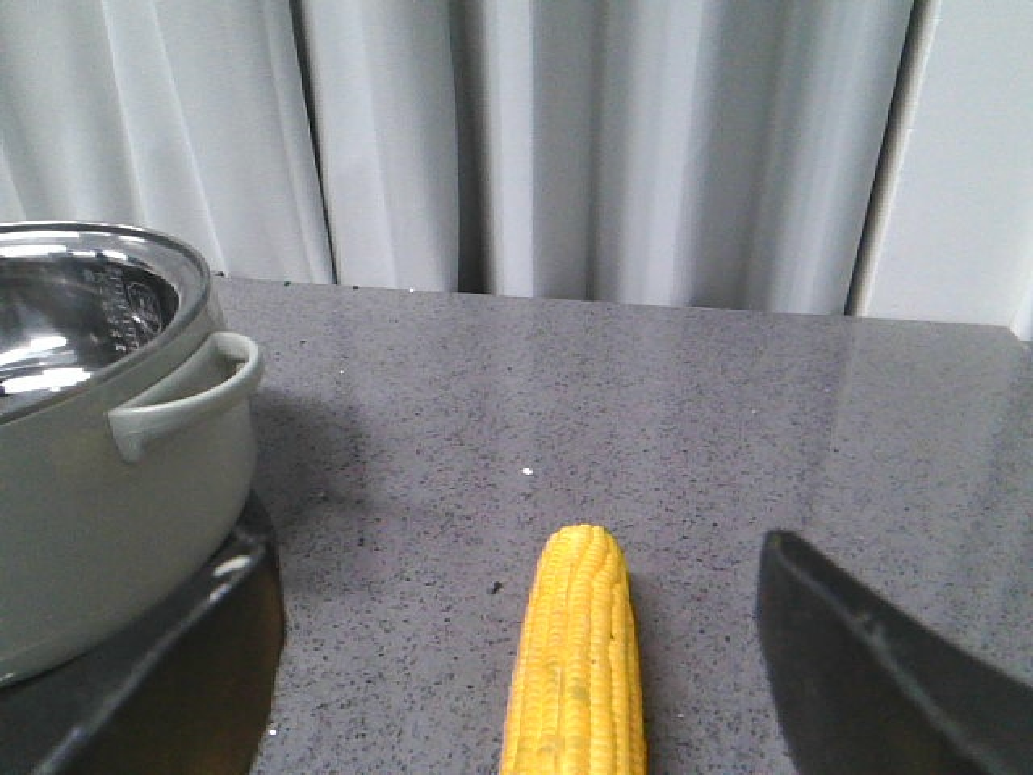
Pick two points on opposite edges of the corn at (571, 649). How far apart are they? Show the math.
Real size ≈ 4.6 cm
Endpoints: (518, 649), (636, 649)
Apparent size = 636 - 518 = 118 px
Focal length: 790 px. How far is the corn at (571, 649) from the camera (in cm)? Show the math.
Depth = focal length × real size / apparent size = 790 × 4.6 / 118 = 30.8 cm
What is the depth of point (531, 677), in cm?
29.5
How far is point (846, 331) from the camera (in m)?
0.64
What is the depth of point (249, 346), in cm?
35.0
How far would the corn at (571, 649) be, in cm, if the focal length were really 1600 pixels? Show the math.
Depth = focal length × real size / apparent size = 1600 × 4.6 / 118 = 62.4 cm
